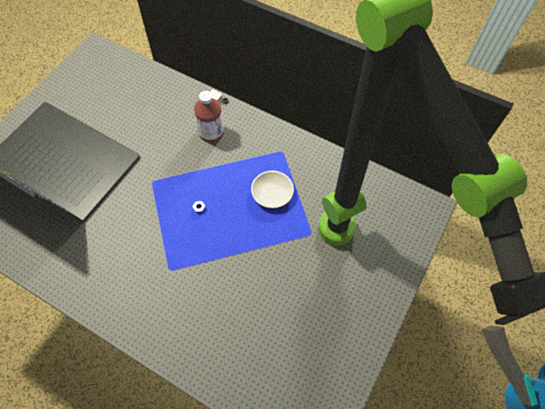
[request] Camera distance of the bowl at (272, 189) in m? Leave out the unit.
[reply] 1.26
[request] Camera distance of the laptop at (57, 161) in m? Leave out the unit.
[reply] 1.28
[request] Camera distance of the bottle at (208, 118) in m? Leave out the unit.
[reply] 1.24
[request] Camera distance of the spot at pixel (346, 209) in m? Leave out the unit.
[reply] 1.06
